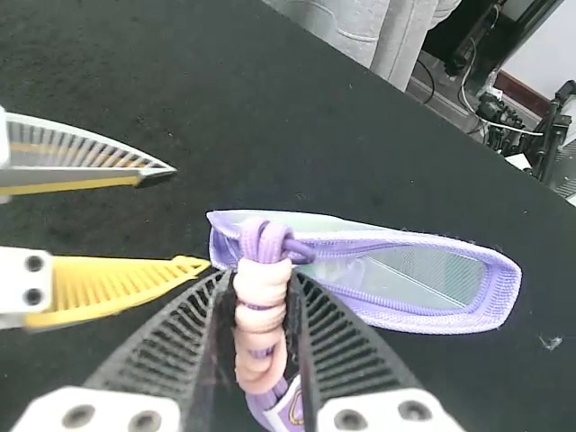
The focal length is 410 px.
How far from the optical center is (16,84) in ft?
1.20

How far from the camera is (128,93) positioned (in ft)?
1.27

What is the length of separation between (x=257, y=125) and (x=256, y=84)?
5.2cm

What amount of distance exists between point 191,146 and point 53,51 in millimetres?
163

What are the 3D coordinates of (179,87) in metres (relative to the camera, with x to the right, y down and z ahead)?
(-0.102, -0.121, 0.402)

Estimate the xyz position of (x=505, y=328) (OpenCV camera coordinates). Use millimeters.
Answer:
(195, 103, 359)

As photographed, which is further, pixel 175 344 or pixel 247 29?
pixel 247 29

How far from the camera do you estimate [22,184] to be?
0.15 m

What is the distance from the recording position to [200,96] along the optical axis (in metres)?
0.40

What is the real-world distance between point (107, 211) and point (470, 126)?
1.73 meters

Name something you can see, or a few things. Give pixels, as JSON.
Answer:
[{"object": "pouch", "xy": [409, 273]}]

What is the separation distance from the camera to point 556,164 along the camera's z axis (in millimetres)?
1422

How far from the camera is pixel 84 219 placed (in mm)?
327

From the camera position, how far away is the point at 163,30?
42.9 centimetres

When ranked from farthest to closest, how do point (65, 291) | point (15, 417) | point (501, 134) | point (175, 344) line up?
1. point (501, 134)
2. point (15, 417)
3. point (65, 291)
4. point (175, 344)

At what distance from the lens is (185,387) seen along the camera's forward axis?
8.1 centimetres

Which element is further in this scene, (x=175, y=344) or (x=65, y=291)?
(x=65, y=291)

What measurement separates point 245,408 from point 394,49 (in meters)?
0.73
